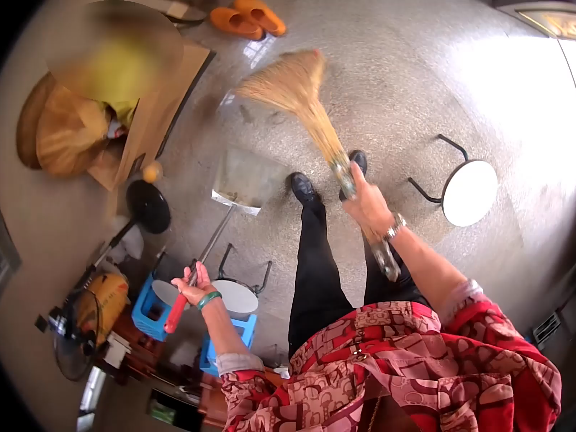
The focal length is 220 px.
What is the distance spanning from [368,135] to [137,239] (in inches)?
57.75

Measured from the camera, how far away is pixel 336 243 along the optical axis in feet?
3.76

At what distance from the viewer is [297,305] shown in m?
0.54

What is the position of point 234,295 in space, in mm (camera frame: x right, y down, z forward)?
(-276, 397, 1042)

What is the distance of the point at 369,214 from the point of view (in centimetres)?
37.6

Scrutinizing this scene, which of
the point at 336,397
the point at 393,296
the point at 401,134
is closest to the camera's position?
the point at 336,397

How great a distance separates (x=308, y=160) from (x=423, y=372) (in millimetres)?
879

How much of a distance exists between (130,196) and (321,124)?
127.7cm

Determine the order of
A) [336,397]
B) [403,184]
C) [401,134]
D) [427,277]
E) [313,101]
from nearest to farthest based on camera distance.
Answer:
[336,397], [427,277], [313,101], [401,134], [403,184]

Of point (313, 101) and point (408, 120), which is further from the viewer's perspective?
point (408, 120)

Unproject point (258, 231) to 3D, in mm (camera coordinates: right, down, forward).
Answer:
(-156, 80, 1165)

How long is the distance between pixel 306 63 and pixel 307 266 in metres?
0.61

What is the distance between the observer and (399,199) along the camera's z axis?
953 mm

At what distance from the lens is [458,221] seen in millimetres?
689

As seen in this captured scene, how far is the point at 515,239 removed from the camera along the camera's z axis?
965mm

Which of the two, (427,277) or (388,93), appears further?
(388,93)

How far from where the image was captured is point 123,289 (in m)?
1.25

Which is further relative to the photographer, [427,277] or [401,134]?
[401,134]

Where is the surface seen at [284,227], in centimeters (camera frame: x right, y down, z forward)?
(-1.9, 6.1, 113.6)

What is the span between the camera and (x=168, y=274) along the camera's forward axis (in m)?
1.41

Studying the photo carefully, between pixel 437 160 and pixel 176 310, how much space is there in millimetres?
1111

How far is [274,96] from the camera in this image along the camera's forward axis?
54.8 cm

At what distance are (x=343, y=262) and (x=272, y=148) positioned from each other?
2.430ft
